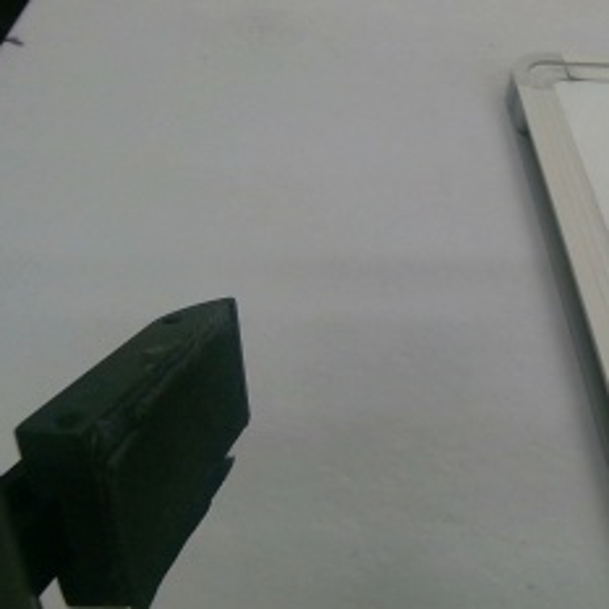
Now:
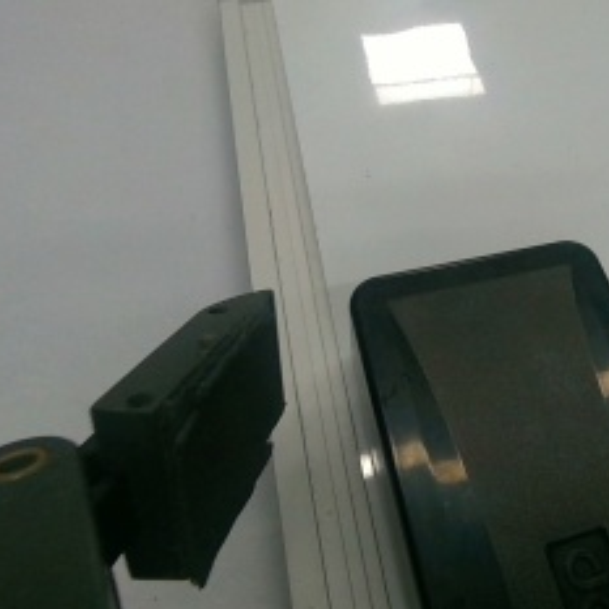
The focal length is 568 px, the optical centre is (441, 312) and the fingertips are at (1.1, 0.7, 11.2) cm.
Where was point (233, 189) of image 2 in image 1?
[542, 236]
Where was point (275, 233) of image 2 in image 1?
[597, 276]
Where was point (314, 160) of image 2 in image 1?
out of view
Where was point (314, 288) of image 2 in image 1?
out of view
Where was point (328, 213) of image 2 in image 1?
out of view
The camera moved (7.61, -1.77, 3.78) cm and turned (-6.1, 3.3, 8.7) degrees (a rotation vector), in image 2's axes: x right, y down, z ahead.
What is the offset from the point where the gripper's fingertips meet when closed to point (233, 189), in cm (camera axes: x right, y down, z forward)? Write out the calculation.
Same point in image 1: (542, 236)
Lens distortion: small
Corrected for the turn = (542, 236) rotated by (6.1, -3.3, -8.7) degrees = (493, 162)
Disparity in x = 493 - 233 = 260 px
Pixels from centre = 493 - 441 = 52 px
Depth = (focal length * move right - pixels from centre * move ahead) / disparity = (568 * 7.61 - 52 * 3.78) / 260 = (4322.48 - 196.56) / 260 = 4125.92 / 260 = 15.9 cm
Right of the camera = (x - centre x) * depth / focal length = (233 - 441) * 15.9 / 568 = -5.8 cm
Down from the camera = (y - centre y) * depth / focal length = (189 - 312) * 15.9 / 568 = -3.4 cm
From the fingertips = (right, down, depth) - fingertips = (-5.8, -3.4, 15.9) - (1.1, 0.7, 11.2) = (-6.9, -4.1, 4.7) cm
Is that point where the fingertips would close? no
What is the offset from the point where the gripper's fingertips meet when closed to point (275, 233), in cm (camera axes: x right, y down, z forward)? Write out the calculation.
Same point in image 1: (597, 276)
Lens distortion: small
Corrected for the turn = (597, 276) rotated by (6.1, -3.3, -8.7) degrees = (553, 195)
Disparity in x = 553 - 275 = 278 px
Pixels from centre = 553 - 441 = 112 px
Depth = (focal length * move right - pixels from centre * move ahead) / disparity = (568 * 7.61 - 112 * 3.78) / 278 = (4322.48 - 423.36) / 278 = 3899.12 / 278 = 14.0 cm
Right of the camera = (x - centre x) * depth / focal length = (275 - 441) * 14.0 / 568 = -4.1 cm
Down from the camera = (y - centre y) * depth / focal length = (233 - 312) * 14.0 / 568 = -1.9 cm
From the fingertips = (right, down, depth) - fingertips = (-4.1, -1.9, 14.0) - (1.1, 0.7, 11.2) = (-5.2, -2.6, 2.8) cm
Is that point where the fingertips would close? no
